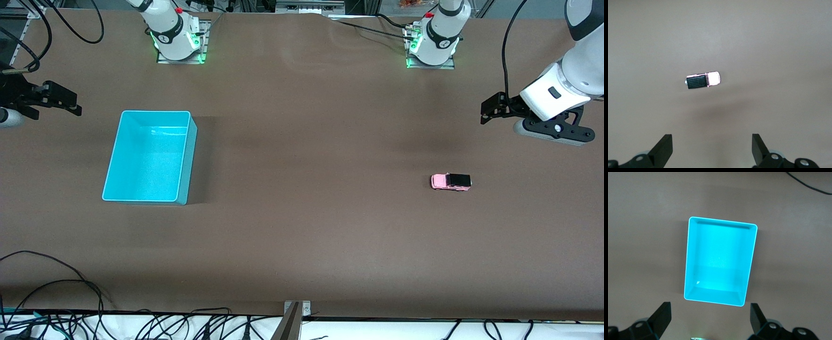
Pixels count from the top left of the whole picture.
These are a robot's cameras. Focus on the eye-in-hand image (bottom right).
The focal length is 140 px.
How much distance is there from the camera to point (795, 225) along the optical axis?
0.556m

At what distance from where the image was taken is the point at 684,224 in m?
0.572

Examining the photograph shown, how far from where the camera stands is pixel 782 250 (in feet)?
1.900

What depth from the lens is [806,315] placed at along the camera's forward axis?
63.6 cm

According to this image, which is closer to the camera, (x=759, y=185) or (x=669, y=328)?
(x=759, y=185)

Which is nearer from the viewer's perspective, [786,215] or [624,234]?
[786,215]

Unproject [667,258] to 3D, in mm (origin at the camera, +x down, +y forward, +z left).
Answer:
(6, 605, 238)

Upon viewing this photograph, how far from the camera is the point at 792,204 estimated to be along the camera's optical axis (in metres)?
0.540

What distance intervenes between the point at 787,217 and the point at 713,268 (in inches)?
14.98

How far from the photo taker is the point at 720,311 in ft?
2.130

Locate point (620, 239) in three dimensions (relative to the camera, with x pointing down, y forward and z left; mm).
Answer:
(-73, 596, 448)

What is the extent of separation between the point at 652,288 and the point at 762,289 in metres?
0.512

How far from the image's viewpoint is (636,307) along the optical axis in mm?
662

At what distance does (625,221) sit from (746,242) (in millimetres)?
526

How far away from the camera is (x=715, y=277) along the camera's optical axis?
0.612 meters

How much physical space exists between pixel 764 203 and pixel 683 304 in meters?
0.579

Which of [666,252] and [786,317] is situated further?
[786,317]
